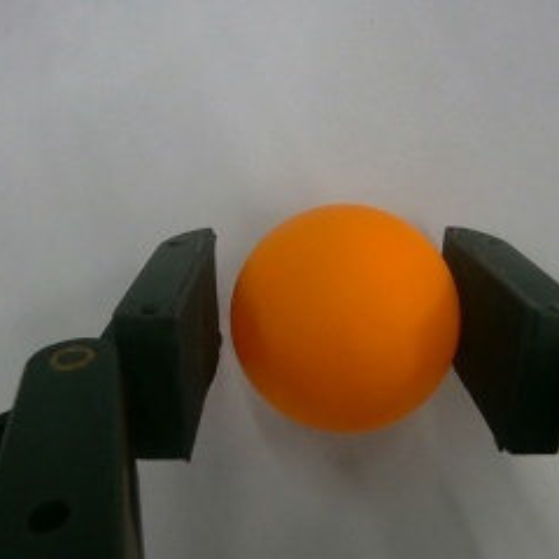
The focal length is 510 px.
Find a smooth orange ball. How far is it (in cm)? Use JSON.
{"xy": [345, 320], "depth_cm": 7.6}
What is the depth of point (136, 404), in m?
0.073
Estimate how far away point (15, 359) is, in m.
0.114
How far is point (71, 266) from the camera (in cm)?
11.6
